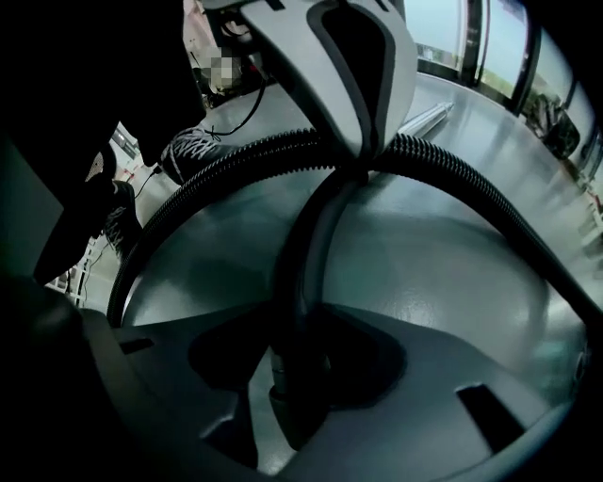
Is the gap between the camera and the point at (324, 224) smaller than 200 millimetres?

Yes.

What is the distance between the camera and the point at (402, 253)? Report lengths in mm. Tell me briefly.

124 millimetres.

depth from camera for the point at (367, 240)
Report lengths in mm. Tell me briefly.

Roughly 134 millimetres.

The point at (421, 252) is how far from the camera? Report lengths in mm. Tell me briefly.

The depth is 120 millimetres.

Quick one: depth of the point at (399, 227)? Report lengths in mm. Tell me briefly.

It's about 131 millimetres away.

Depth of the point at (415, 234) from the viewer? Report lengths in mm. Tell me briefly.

Roughly 125 millimetres from the viewpoint.

